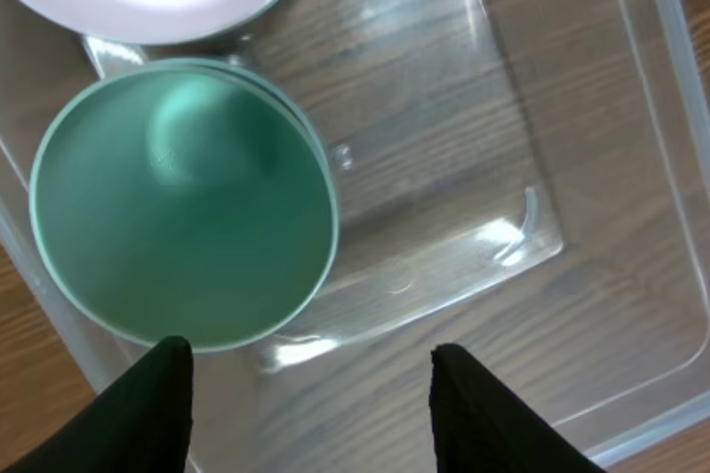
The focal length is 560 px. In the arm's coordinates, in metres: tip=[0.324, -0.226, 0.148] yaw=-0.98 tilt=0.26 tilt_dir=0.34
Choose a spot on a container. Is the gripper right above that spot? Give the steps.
Container: pixel (472, 43)
Going straight down, the gripper lands at: (290, 171)
Offset right in the picture ≈ 0.078 m
Offset up in the picture ≈ 0.056 m
Picture right, in the arm's axes = (cos(yaw), sin(yaw)) = (cos(-0.98), sin(-0.98)) = (0.557, -0.830)
Picture up, in the arm's axes = (-sin(yaw), cos(yaw)) = (0.830, 0.557)
Move = offset right × picture right + offset up × picture up = 0.078 × (0.557, -0.830) + 0.056 × (0.830, 0.557) = (0.090, -0.034) m
New position = tip + move = (0.324, -0.226) + (0.090, -0.034) = (0.414, -0.260) m
Distance to move = √(0.090² + (-0.034)²) = 0.096 m
Lined up (within 0.02 m)? 0.096 ≥ 0.02, so no
